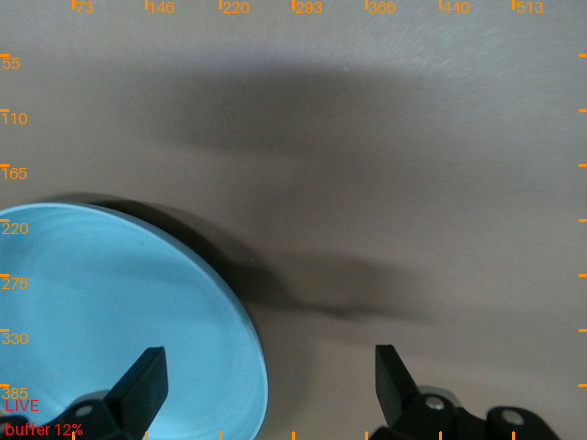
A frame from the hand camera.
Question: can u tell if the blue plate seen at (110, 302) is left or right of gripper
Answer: Left

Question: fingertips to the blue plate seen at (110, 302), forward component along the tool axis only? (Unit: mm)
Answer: About 53 mm

